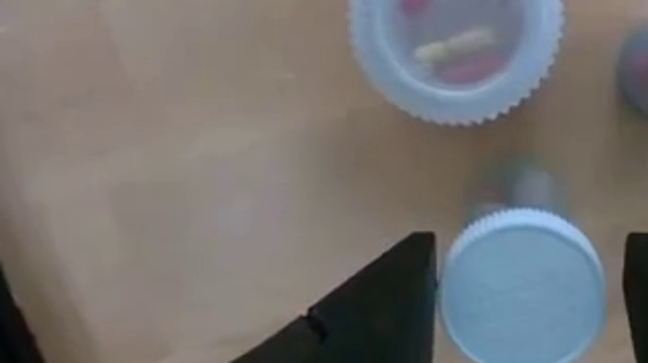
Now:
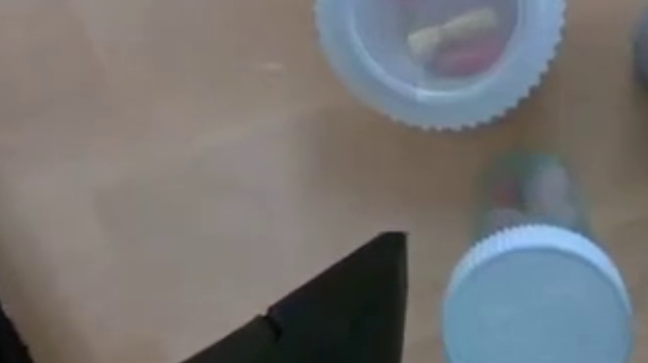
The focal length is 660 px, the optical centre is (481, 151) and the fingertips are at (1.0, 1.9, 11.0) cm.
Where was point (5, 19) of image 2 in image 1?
[37, 24]
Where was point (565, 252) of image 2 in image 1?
[550, 231]
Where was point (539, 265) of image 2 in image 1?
[527, 241]
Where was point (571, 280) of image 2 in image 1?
[554, 256]
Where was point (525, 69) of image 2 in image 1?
[527, 73]
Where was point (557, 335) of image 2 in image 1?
[544, 306]
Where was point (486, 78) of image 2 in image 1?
[494, 79]
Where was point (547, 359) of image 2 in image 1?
[535, 328]
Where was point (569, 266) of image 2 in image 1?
[553, 243]
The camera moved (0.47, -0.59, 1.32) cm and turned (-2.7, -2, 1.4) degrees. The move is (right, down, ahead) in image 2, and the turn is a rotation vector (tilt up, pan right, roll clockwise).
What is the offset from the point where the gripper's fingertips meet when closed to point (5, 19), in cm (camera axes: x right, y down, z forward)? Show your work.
Match in image 1: (37, 24)
Lens distortion: small
Corrected for the turn = (37, 24) rotated by (2.7, 2, -1.4) degrees = (62, 5)
Shift in x = 62 − 5 = 57 px
Pixels from centre = 62 − 481 = -419 px
Depth = (focal length × move right − pixels from centre × move ahead) ÷ shift = (660 × 0.47 − (-419) × 1.32) ÷ 57 = (310.2 − (-553.08)) ÷ 57 = 863.28 ÷ 57 = 15.1 cm
Right of the camera ≈ -11.1 cm
Down from the camera ≈ -3.1 cm
From the fingertips = (right, down, depth) − fingertips = (-11.1, -3.1, 15.1) − (1.0, 1.9, 11.0) = (-12.1, -5.0, 4.1) cm
Would the fingertips close on that exact spot? no
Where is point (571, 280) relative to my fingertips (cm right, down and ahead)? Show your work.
Match in image 1: (554, 256)
Lens distortion: small
Corrected for the turn = (554, 256) rotated by (2.7, 2, -1.4) degrees = (579, 223)
Shift in y = 223 − 280 = -57 px
Pixels from centre = 223 − 151 = 72 px
Depth = (focal length × move down − pixels from centre × move ahead) ÷ shift = (660 × (-0.59) − 72 × 1.32) ÷ (-57) = (-389.4 − 95.04) ÷ (-57) = -484.44 ÷ (-57) = 8.5 cm
Right of the camera = (x − centre x) × depth ÷ focal length = (571 − 481) × 8.5 ÷ 660 = 1.2 cm
Down from the camera = (y − centre y) × depth ÷ focal length = (280 − 151) × 8.5 ÷ 660 = 1.7 cm
From the fingertips = (right, down, depth) − fingertips = (1.2, 1.7, 8.5) − (1.0, 1.9, 11.0) = (0.2, -0.2, -2.5) cm
Would the fingertips close on that exact spot? maybe
